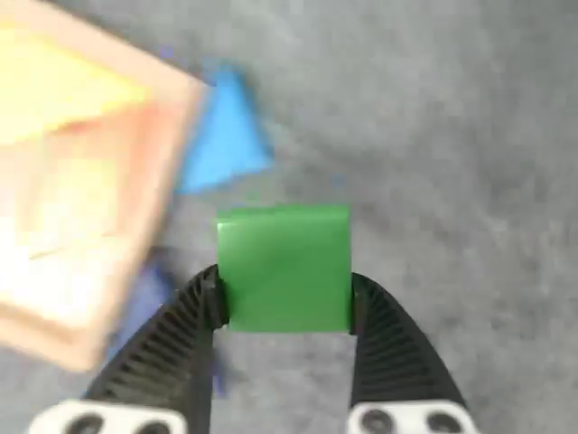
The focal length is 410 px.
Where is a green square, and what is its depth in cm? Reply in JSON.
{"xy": [284, 255], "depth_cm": 11.6}
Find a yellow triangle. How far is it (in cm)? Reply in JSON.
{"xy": [51, 89], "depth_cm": 13.1}
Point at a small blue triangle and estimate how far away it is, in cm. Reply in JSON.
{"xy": [228, 148], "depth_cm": 13.9}
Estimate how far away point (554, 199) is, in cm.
15.5
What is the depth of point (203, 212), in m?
0.154
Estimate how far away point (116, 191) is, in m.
0.140
